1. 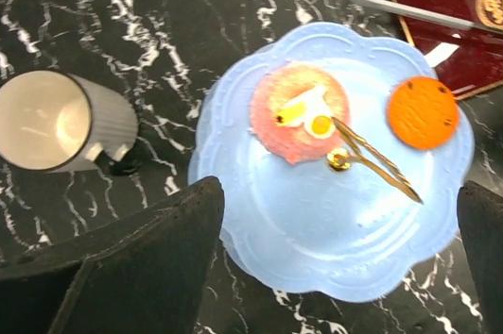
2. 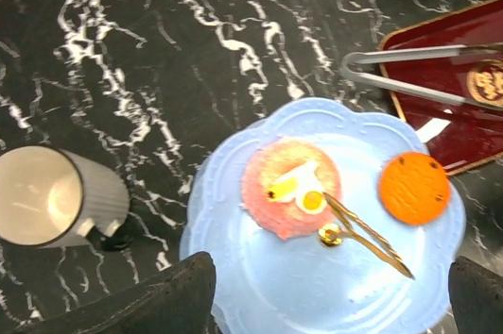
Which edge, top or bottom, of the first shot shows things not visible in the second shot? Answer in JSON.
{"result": "bottom"}
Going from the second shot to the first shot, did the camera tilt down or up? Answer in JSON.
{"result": "down"}
